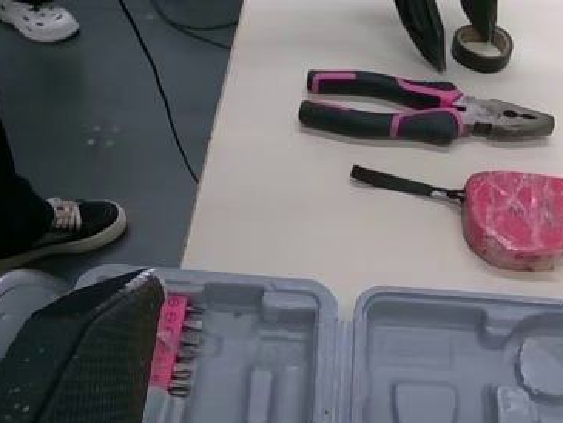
Between the point at (532, 331) and the point at (34, 372), the one that lies farther from the camera is the point at (532, 331).
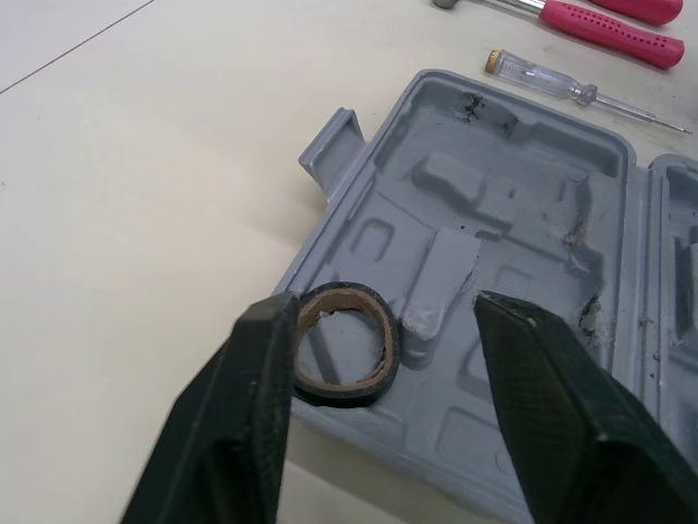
Between the point at (319, 142) and the point at (357, 393), the one that lies farther from the camera is the point at (319, 142).
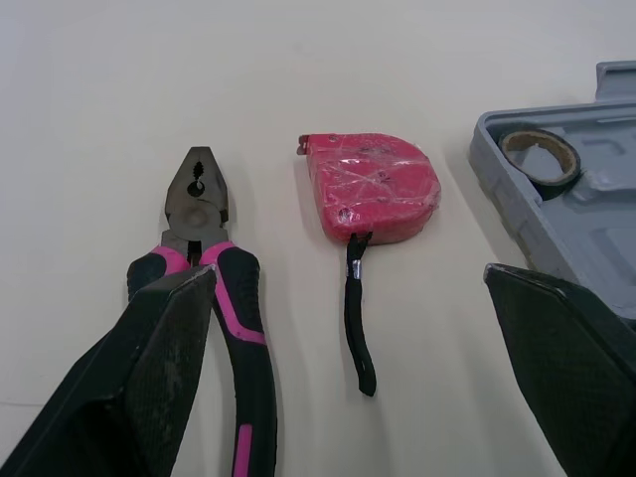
Between the point at (474, 180) and the point at (452, 412), the one that lies farther from the camera is the point at (474, 180).
